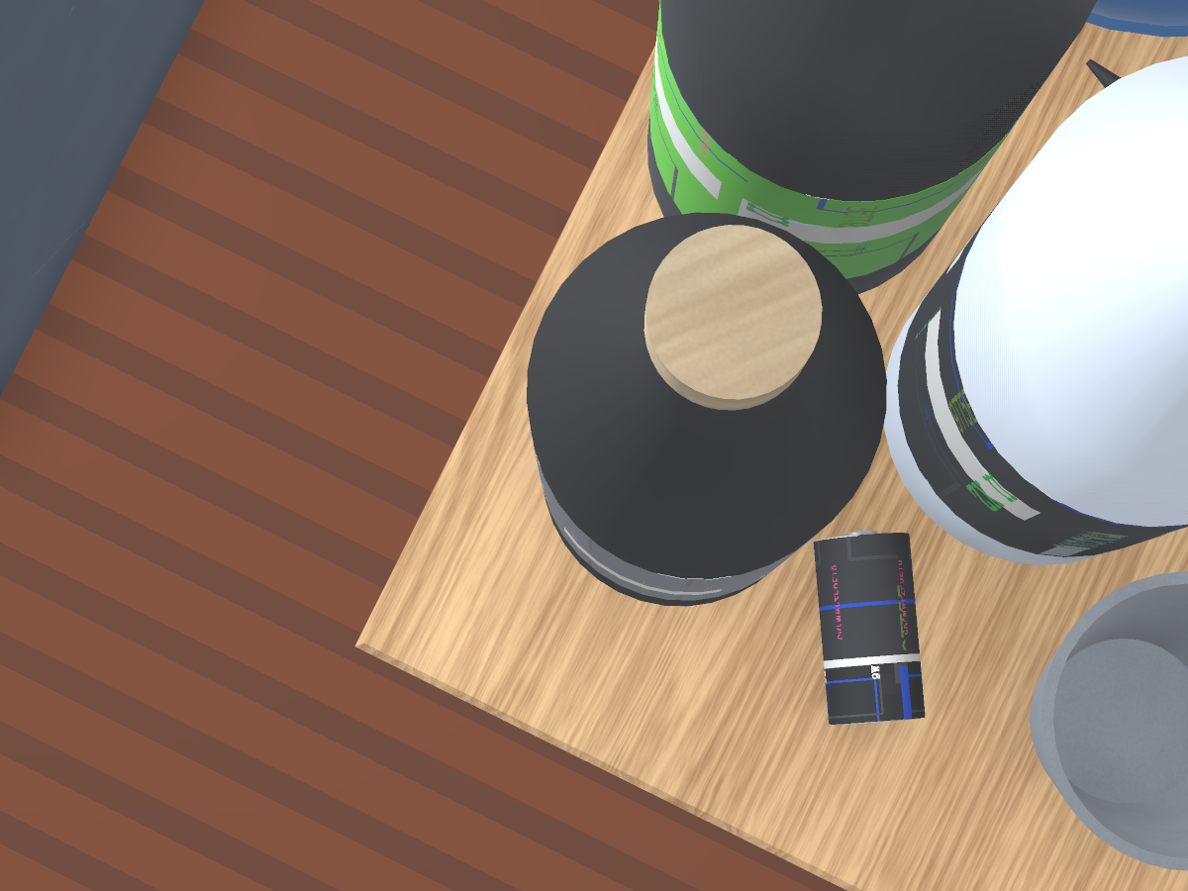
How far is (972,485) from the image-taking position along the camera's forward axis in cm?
68.5

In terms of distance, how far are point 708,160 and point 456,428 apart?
2.658 ft

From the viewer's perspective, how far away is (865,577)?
75.2 cm

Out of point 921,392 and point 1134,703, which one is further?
point 1134,703

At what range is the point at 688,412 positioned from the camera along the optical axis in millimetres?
516

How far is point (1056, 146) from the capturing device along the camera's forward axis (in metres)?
0.550

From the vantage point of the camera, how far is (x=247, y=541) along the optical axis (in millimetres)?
1454

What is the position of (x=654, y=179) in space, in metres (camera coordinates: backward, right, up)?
(-0.772, 0.017, 0.072)

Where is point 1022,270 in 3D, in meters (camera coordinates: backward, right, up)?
(-0.547, 0.083, 0.034)

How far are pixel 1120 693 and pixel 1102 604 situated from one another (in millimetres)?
89

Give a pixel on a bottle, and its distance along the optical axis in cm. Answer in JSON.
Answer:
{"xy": [702, 405], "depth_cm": 49.7}

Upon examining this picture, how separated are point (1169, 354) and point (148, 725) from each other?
3.272ft

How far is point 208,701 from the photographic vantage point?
144.6 cm

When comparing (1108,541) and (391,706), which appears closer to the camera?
(1108,541)

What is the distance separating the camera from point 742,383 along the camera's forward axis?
1.577ft

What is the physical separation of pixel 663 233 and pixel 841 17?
74 millimetres

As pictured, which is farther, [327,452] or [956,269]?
[327,452]

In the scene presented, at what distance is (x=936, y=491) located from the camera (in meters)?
0.737
